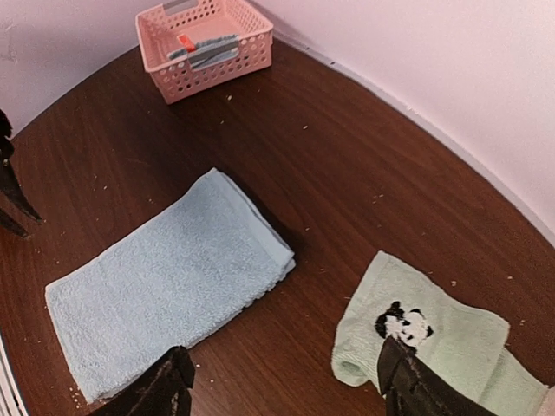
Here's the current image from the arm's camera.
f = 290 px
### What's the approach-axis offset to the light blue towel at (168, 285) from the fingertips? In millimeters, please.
176 mm

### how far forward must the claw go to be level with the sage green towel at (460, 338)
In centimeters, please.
10.0 cm

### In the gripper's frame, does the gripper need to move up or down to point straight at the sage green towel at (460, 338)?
Down

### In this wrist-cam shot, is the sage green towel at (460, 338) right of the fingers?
Yes

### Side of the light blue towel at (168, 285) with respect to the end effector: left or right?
Left

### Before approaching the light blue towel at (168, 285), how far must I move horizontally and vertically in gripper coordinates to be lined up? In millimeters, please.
Left by 126 mm, down by 112 mm

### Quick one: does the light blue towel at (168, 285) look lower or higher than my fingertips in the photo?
Higher

